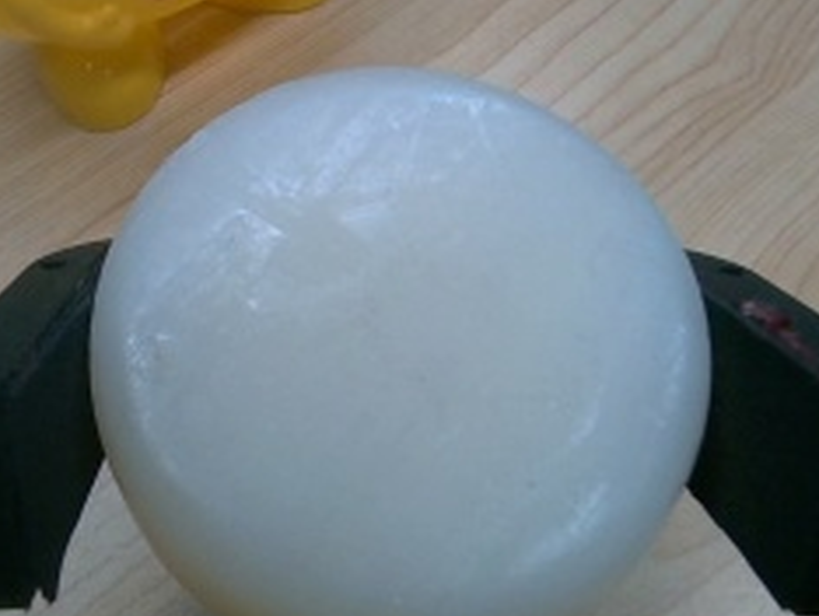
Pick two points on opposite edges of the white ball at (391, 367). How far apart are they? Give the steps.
True size ≈ 6.1 cm
Edges: (92, 367), (705, 367)
Size in pixels = 705 - 92 = 613 px
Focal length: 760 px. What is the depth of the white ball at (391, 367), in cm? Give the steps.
Distance = focal length · true size / size in pixels = 760 · 6.1 / 613 = 7.6 cm
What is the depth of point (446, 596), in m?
0.065
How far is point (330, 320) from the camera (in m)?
0.072
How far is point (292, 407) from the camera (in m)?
0.070
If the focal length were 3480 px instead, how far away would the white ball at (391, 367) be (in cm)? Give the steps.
Distance = focal length · true size / size in pixels = 3480 · 6.1 / 613 = 34.6 cm
